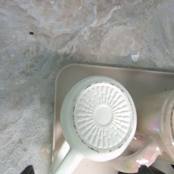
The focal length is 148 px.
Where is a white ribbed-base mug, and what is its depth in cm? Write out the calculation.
Pixel: (102, 116)
Edge pixels: (61, 126), (132, 138)
Span in pixels = sqrt((132 - 61)**2 + (138 - 126)**2) = 72 px
Real span ~ 8.2 cm
Depth = focal length * real span / span in pixels = 148 * 8.2 / 72 = 16.9 cm
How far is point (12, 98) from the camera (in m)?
0.230
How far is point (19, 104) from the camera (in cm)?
23.1
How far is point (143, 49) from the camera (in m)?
0.319
